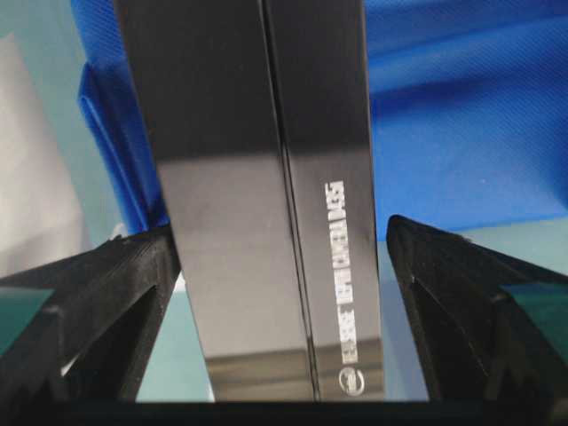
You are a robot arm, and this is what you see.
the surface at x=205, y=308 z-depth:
156 millimeters
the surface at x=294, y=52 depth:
121 millimeters
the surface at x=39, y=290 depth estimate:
108 millimeters
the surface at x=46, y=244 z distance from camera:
163 millimeters
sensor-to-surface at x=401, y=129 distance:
227 millimeters
